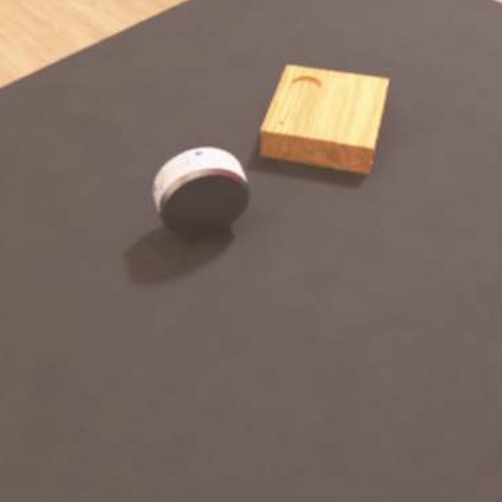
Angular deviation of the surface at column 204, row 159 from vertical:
82 deg
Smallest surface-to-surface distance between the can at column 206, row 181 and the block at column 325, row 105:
75 mm
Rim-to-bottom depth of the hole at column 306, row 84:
5 mm
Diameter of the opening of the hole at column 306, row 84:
34 mm
